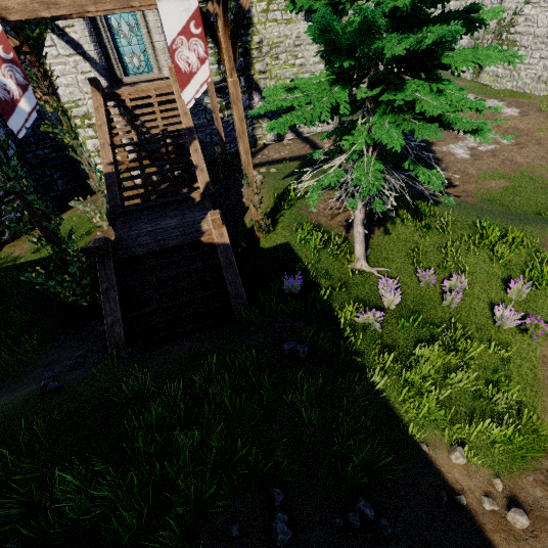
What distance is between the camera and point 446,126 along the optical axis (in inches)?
237

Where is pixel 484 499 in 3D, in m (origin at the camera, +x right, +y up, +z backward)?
(3.56, -3.81, -5.42)

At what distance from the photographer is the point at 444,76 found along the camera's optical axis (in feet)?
85.8

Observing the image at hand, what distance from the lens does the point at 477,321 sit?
820cm

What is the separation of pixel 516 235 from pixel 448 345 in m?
4.93

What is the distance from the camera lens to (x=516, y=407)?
20.1 ft

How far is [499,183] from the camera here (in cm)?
1434

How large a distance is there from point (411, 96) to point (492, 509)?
23.5 feet

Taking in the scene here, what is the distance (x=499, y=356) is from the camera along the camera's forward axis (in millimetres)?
7482

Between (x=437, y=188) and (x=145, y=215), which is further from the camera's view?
(x=145, y=215)

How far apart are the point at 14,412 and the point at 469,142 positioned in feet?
70.4

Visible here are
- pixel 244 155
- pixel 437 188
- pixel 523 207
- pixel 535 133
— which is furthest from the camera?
pixel 535 133

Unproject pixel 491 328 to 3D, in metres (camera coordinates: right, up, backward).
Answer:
(5.46, -1.37, -8.02)

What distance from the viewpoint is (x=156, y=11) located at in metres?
13.9

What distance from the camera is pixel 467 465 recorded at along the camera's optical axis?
18.9ft

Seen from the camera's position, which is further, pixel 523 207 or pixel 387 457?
pixel 523 207

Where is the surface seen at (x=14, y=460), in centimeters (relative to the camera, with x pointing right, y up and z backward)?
(-360, -260, -471)

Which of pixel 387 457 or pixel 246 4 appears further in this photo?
pixel 246 4

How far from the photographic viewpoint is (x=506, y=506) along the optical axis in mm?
5379

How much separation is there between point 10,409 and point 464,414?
8476 mm

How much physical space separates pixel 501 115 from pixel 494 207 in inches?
421

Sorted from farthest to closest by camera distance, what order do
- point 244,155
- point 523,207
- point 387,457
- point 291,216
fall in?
point 523,207 → point 291,216 → point 244,155 → point 387,457

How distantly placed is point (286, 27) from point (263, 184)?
36.6 ft
